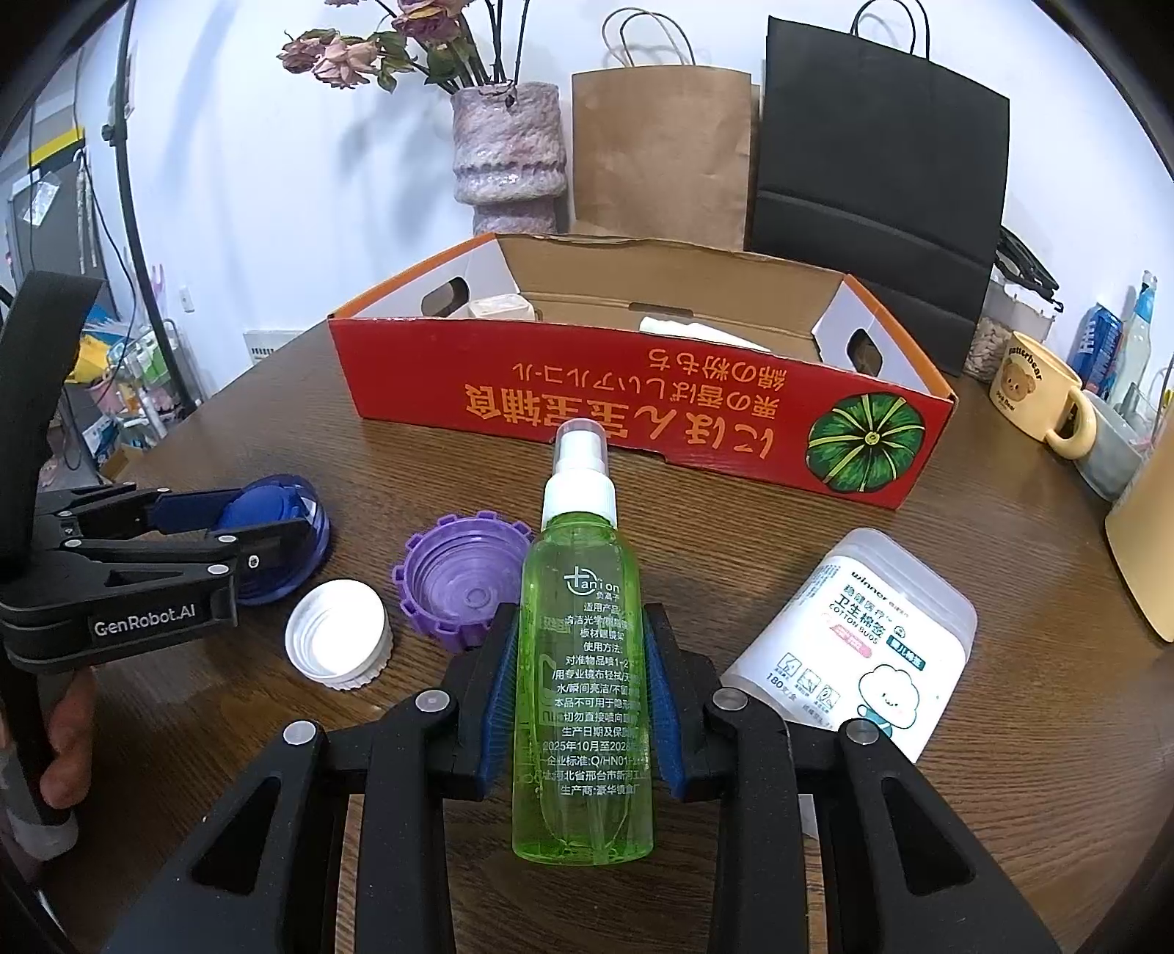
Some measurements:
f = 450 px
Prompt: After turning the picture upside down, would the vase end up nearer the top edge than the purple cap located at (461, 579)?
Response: No.

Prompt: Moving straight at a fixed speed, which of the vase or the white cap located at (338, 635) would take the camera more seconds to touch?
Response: The vase.

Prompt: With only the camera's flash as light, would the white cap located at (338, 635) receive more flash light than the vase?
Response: Yes.

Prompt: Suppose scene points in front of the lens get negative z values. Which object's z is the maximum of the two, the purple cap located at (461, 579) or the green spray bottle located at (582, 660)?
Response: The green spray bottle.

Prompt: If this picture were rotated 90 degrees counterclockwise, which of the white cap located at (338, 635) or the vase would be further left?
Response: The vase.

